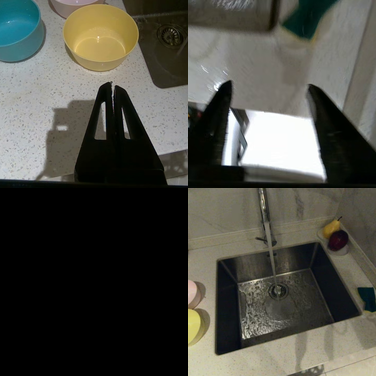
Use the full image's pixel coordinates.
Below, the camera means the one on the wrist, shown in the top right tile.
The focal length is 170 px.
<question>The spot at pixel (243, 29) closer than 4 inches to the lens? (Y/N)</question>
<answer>N</answer>
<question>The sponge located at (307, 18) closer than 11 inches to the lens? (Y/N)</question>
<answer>Y</answer>
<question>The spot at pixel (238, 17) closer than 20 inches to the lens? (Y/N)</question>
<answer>Y</answer>
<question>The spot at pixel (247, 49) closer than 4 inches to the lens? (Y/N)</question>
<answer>N</answer>
